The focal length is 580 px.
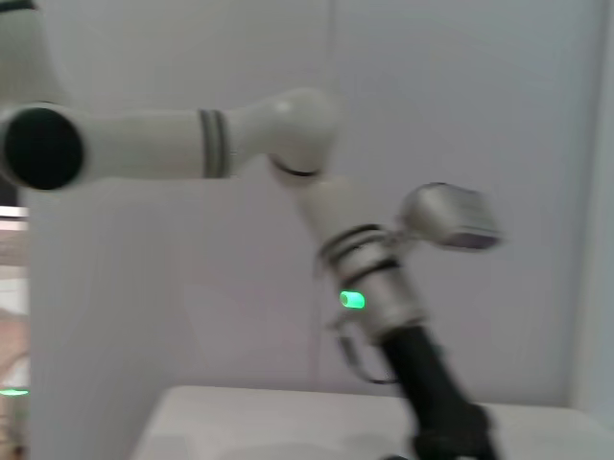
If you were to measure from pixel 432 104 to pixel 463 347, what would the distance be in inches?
12.54

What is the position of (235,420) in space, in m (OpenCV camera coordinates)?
(-0.085, 0.205, 0.634)

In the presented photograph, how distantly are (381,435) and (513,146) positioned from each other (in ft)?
1.289

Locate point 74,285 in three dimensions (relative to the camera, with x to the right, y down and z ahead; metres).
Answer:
(-0.281, 0.063, 0.689)

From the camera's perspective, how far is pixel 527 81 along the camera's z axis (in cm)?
73.4

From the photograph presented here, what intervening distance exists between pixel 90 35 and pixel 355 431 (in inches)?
20.81

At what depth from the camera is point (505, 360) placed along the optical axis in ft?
2.570

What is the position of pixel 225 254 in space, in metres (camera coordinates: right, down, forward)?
(-0.106, 0.028, 0.701)

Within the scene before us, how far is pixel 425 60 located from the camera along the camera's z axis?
709mm

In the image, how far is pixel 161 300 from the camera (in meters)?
0.704

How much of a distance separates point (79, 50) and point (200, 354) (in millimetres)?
381

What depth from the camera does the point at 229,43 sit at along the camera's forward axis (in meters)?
0.672

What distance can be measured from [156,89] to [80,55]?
3.51 inches

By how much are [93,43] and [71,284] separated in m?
0.277

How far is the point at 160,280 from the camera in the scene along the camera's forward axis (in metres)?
0.699

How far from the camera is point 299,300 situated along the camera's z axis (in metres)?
0.724

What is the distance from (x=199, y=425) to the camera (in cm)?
62.0

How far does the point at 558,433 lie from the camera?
69.7cm
